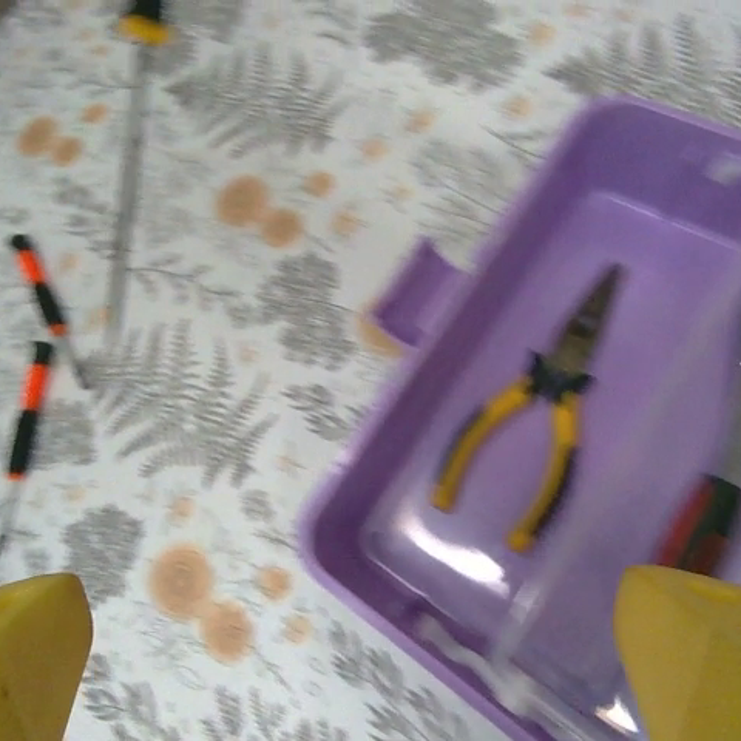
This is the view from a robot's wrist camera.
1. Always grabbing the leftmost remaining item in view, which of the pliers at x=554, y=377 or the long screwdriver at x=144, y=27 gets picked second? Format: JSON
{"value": "the pliers"}
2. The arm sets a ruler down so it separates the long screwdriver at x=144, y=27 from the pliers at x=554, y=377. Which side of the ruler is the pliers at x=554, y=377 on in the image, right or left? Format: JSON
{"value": "right"}
